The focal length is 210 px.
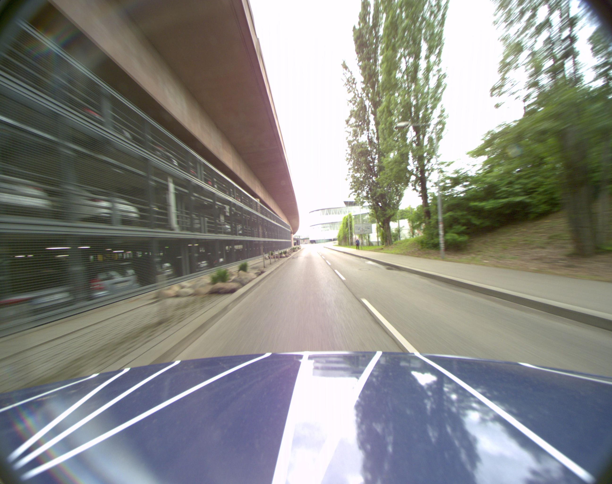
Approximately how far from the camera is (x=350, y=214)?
52818 millimetres

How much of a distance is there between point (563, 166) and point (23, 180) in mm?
15140

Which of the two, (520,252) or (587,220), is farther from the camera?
(520,252)

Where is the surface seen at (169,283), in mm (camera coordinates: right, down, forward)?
(-5023, 1442, 7845)

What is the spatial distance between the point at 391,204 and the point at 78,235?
26.0m

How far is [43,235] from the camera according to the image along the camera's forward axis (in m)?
4.25

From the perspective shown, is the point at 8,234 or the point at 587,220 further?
the point at 587,220

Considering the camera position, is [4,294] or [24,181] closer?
[4,294]

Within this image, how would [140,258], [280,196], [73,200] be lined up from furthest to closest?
[280,196] → [140,258] → [73,200]

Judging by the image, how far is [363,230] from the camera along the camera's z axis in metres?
36.7

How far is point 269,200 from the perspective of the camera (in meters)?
33.5

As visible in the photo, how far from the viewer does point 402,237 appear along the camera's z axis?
109 ft

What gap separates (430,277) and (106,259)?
34.1 ft

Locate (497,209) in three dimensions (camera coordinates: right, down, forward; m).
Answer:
(11.19, -2.07, 12.62)

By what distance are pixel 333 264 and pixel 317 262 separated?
2.03 meters

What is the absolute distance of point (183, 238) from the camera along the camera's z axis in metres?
8.90

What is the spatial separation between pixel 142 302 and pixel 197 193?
228 inches

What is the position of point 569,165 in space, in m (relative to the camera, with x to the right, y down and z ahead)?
(9.30, -2.79, 7.61)

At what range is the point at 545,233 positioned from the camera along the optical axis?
10681 millimetres

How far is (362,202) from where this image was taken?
1182 inches

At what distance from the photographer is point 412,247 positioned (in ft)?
72.0

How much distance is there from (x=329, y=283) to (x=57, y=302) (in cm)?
768

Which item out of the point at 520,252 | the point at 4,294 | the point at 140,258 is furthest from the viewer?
the point at 520,252
